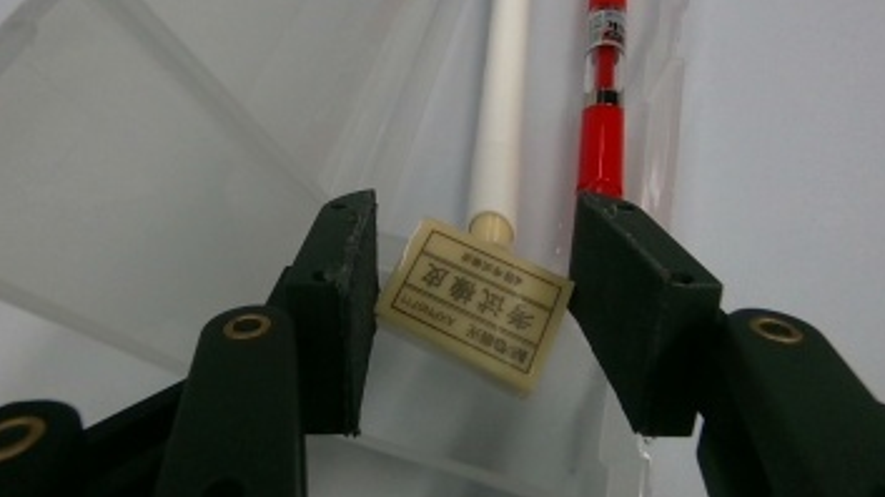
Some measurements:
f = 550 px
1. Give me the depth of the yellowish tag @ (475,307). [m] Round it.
about 0.10 m
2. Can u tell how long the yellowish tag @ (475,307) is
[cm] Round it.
about 3 cm
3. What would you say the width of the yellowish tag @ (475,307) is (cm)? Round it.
about 2 cm
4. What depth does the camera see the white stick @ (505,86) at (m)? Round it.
about 0.16 m
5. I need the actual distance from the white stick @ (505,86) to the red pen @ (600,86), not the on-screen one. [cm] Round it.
about 3 cm
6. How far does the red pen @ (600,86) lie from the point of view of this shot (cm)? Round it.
about 15 cm
